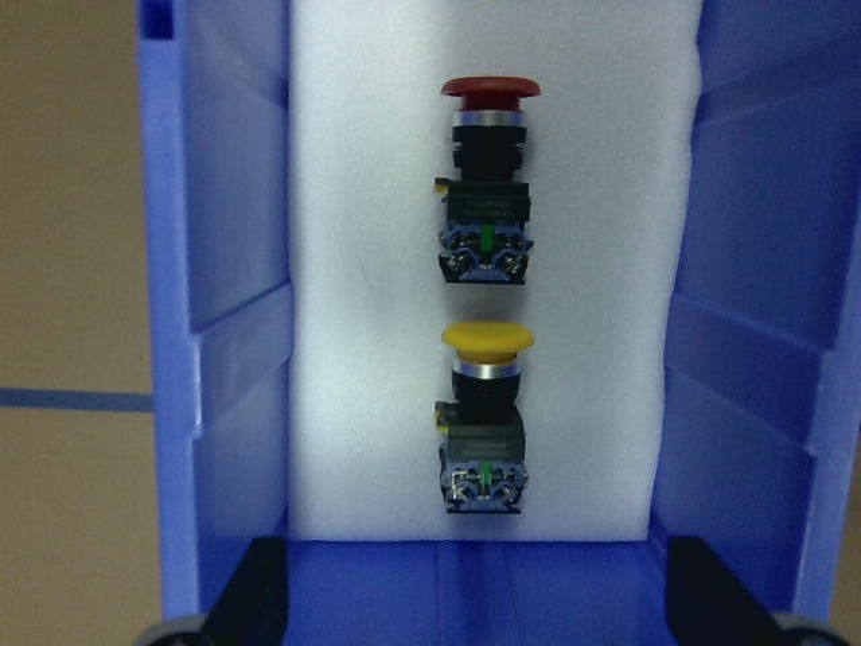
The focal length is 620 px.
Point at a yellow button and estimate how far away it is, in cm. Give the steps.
Pixel: (482, 342)
Opposite edges: (445, 341), (533, 341)
Size in the image = 533 − 445 = 88 px
True size ≈ 3.6 cm
Depth = focal length × true size ÷ size in the image = 620 × 3.6 ÷ 88 = 25.4 cm
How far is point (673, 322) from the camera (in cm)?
27.2
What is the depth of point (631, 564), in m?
0.286
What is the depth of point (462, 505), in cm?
26.5
